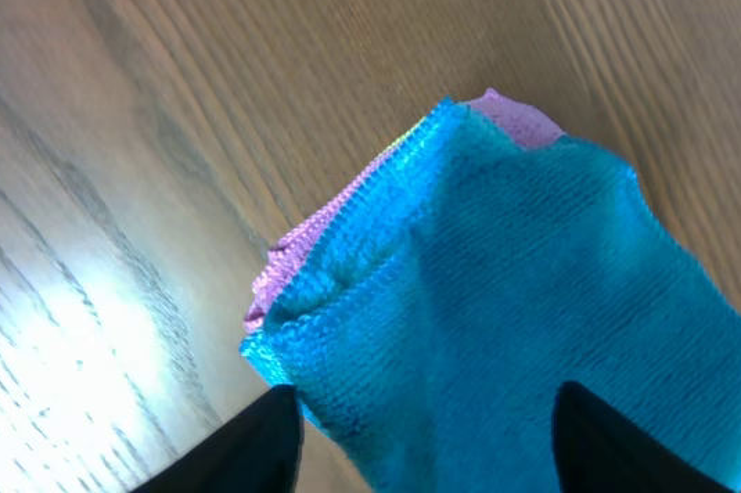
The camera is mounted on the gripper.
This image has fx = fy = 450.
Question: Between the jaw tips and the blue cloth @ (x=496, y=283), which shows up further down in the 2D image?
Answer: In the 2D image, the jaw tips appear further down.

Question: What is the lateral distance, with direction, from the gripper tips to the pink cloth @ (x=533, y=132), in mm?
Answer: Roughly 57 mm right for the pink cloth @ (x=533, y=132).

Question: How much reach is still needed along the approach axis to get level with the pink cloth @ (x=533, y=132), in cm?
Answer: Roughly 15 cm ahead of the tips.

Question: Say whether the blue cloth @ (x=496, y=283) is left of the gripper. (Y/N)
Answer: N

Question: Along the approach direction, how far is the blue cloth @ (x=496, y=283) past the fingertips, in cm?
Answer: About 4 cm along the axis.

